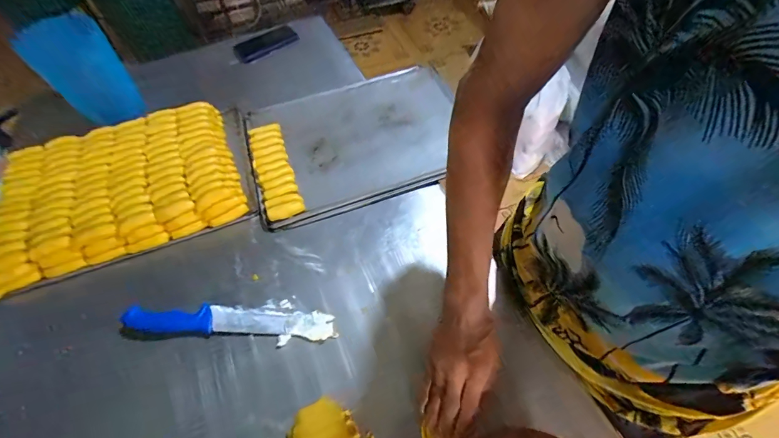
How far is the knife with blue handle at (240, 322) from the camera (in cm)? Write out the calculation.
Edges: (120, 317), (333, 322)
Real size ≈ 32.0 cm
Size in the image = √((333 − 120)² + (322 − 317)²) = 213 px
Focal length ≈ 350 px
Depth = focal length × real size ÷ size in the image = 350 × 32.0 ÷ 213 = 52.6 cm
